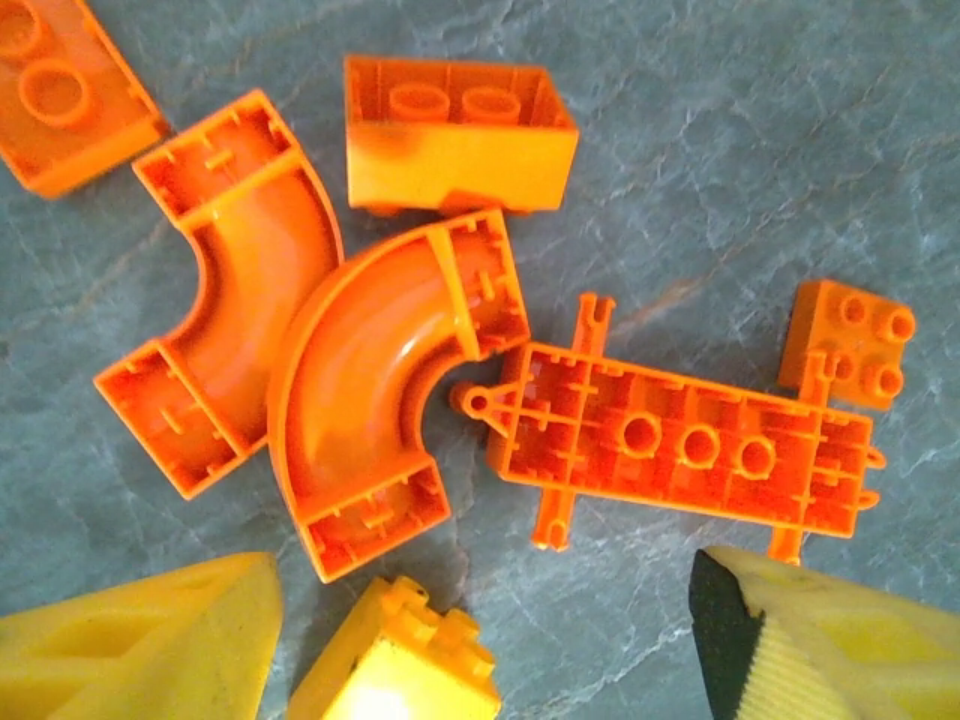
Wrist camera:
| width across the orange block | 1.9 in |
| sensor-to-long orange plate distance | 5.5 in |
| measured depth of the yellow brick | 4.7 in |
